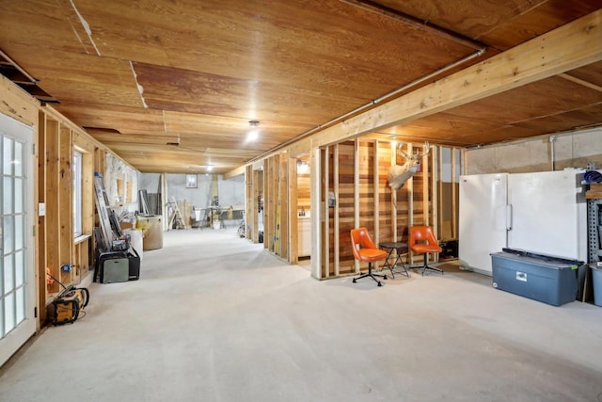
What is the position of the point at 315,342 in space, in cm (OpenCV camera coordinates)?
(13, 128, 263)

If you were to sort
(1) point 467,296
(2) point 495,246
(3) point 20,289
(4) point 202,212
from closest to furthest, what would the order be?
(3) point 20,289 → (1) point 467,296 → (2) point 495,246 → (4) point 202,212

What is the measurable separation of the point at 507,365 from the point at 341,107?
9.29 ft

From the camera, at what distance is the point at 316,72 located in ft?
7.78

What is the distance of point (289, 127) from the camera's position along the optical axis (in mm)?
4266

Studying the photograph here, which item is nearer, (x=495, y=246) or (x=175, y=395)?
(x=175, y=395)

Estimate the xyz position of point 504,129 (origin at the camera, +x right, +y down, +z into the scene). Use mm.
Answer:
(3096, -1087, 4398)

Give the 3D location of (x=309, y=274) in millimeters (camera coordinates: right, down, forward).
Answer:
(153, 1258, 4961)

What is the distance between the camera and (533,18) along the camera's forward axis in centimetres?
166

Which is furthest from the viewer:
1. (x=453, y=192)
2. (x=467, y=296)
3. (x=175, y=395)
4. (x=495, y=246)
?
(x=453, y=192)

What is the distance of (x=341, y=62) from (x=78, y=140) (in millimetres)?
4056

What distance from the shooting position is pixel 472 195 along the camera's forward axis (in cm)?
498

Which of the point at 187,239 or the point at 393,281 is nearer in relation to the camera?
the point at 393,281

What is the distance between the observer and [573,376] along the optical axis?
213cm

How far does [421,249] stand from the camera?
4758 millimetres

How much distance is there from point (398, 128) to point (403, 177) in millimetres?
837

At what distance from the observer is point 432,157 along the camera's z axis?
218 inches

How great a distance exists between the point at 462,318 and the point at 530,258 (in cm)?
165

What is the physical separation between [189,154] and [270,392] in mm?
6129

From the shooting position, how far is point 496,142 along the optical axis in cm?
540

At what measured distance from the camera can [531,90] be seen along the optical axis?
284 centimetres

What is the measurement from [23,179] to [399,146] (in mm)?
4982

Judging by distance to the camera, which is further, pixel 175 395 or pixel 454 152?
pixel 454 152
